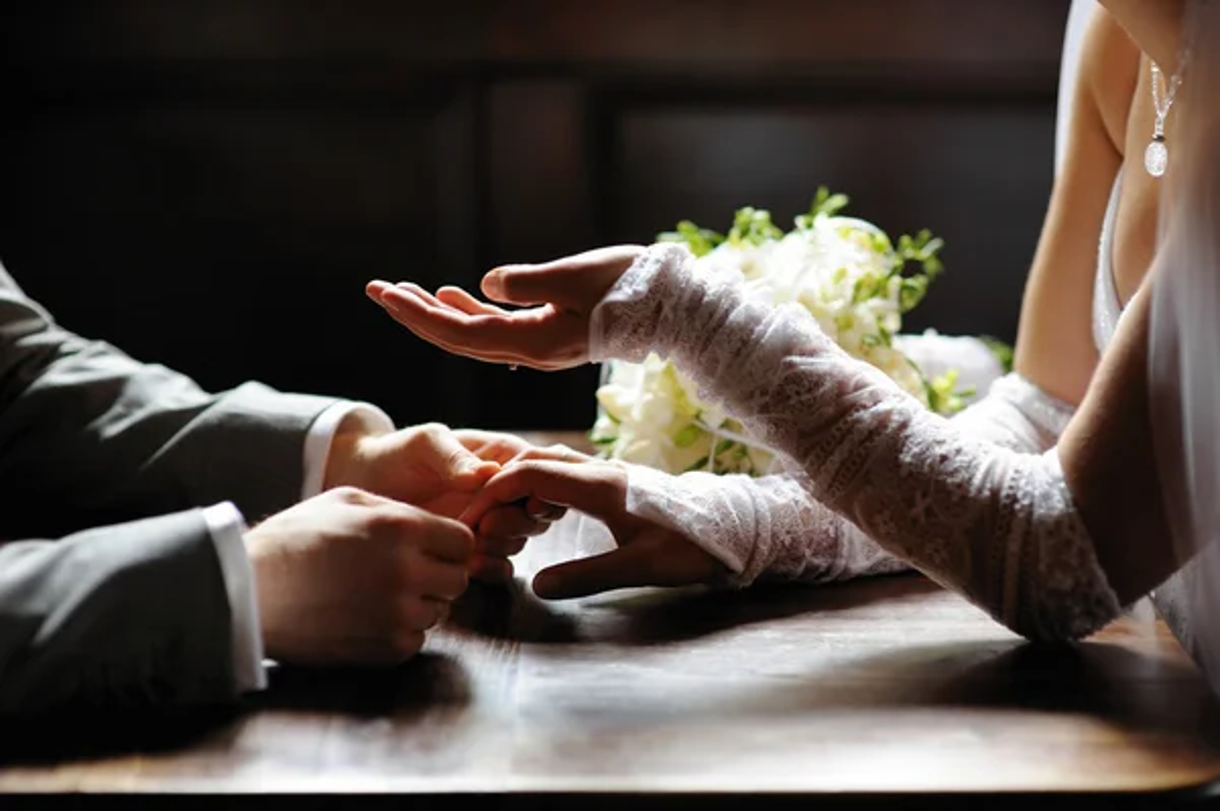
**Question:** Do you know how wide the bridal bouquet is?
**Answer:** About 0.227 m.

**Question:** How do the white shirt cuff at (238, 594) and the white lace glove at (867, 448) compare in size? Which is bigger?
**Answer:** The white lace glove.

**Question:** how wide would u say the white lace glove at (867, 448) is
**Answer:** About 0.106 m.

